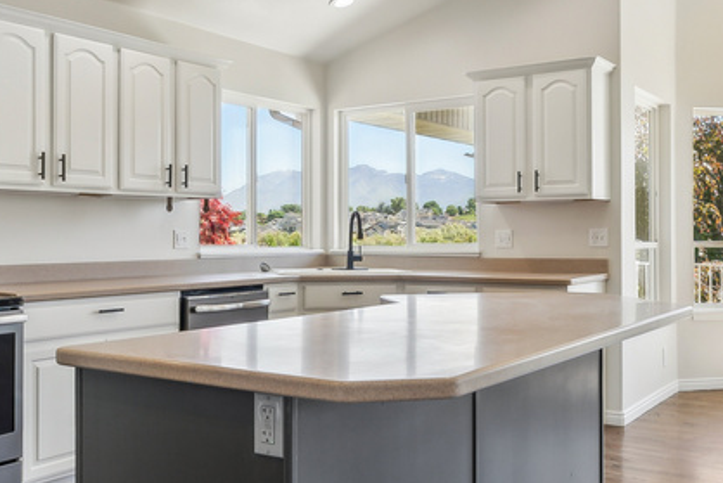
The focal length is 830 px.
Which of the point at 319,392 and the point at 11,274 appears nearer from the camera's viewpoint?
the point at 319,392

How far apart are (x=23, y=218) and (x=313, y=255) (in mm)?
2307

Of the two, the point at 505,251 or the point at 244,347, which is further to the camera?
the point at 505,251

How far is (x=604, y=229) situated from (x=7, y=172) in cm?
328

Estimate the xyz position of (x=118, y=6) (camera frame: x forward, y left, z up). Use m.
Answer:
(4.68, 1.35, 1.31)

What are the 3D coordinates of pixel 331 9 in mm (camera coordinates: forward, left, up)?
(5368, 187, 1496)

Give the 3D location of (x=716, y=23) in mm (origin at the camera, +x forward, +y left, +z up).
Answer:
(5982, -2609, 1594)

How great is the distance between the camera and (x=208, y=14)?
198 inches

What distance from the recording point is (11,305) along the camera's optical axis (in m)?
3.27

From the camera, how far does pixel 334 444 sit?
1.53m

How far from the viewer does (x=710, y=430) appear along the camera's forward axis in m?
4.70

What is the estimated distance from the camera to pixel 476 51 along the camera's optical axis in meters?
5.47

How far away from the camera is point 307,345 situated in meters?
1.78

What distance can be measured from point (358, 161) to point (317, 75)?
0.71m

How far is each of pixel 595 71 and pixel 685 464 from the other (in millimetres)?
2241

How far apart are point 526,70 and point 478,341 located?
3.45 meters

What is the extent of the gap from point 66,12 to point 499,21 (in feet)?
8.64

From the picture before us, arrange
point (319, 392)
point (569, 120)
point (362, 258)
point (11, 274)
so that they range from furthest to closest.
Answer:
1. point (362, 258)
2. point (569, 120)
3. point (11, 274)
4. point (319, 392)

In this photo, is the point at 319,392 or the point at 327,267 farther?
the point at 327,267

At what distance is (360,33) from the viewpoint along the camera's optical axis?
5.81m

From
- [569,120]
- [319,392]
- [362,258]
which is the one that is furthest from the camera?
[362,258]

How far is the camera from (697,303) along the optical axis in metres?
6.05

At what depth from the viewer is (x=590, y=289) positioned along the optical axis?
4789mm
